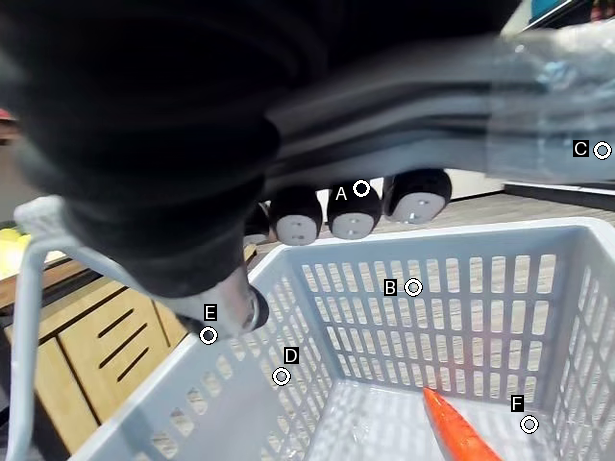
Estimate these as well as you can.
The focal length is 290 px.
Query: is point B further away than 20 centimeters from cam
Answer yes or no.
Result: Yes
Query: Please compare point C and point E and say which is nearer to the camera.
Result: The nearer one is point C.
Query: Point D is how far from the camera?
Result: Depth: 29.5 centimeters.
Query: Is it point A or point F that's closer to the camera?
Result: I'd say point A.
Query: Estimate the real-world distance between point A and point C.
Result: Roughly 5.4 centimeters in a straight line.
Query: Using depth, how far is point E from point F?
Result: ~32.7 centimeters
